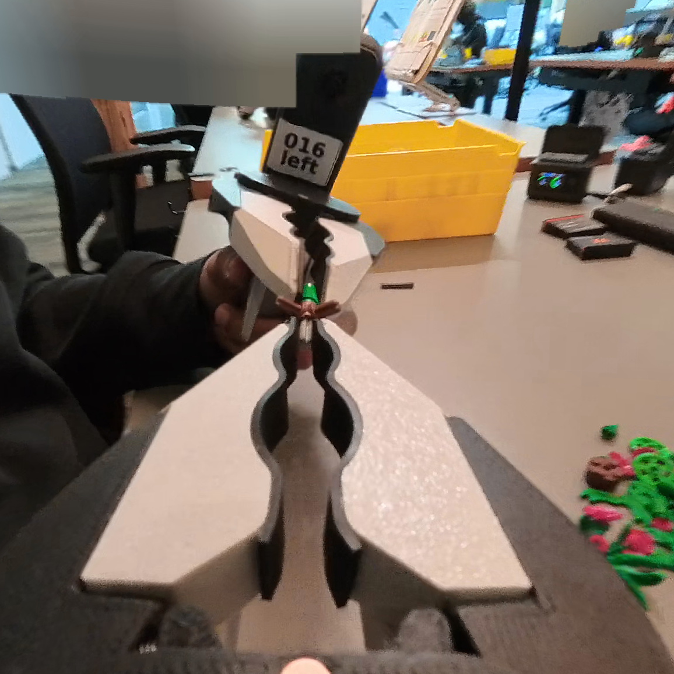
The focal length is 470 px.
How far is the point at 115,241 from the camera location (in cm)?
112.1

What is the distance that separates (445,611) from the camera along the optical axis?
0.201 feet

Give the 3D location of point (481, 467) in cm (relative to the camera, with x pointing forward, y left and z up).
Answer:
(8.3, -2.5, -2.3)

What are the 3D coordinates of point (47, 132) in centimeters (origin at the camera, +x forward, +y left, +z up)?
(99.3, 61.9, 43.2)

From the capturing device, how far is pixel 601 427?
29.3cm

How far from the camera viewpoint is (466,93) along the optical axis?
454.7 centimetres

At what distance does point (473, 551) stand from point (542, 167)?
0.712 m

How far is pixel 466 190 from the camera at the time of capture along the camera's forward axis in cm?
54.3

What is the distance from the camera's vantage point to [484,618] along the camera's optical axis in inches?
2.34

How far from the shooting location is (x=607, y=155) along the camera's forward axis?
2.858ft

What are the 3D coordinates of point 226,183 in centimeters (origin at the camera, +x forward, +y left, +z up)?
(24.4, 5.7, 7.8)

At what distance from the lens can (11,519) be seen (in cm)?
18.4

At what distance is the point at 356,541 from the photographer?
0.069 metres
